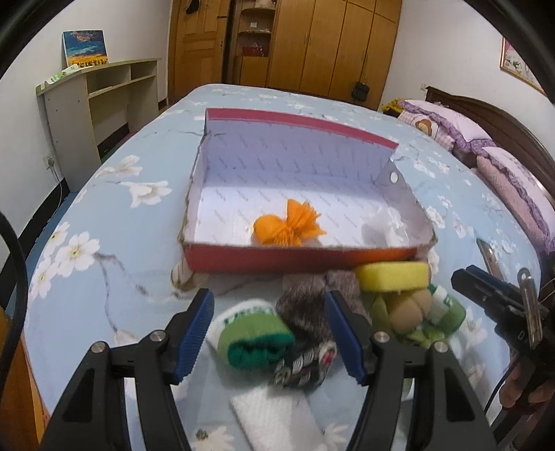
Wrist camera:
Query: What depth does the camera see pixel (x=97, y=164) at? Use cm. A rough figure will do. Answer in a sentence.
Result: The depth of pixel (x=97, y=164) is 88 centimeters.
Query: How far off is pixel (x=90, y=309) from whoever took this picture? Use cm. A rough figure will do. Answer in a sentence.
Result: Pixel (x=90, y=309) has a depth from the camera of 12 centimeters.
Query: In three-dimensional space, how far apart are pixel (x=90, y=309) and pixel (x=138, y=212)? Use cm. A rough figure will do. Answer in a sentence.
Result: The distance from pixel (x=90, y=309) to pixel (x=138, y=212) is 12 centimeters.
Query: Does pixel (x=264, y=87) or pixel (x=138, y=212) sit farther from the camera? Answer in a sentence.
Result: From the camera's viewpoint, the farther of pixel (x=264, y=87) and pixel (x=138, y=212) is pixel (x=264, y=87).
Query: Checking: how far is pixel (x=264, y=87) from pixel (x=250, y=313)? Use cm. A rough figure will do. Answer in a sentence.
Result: The distance of pixel (x=264, y=87) from pixel (x=250, y=313) is about 294 centimeters.
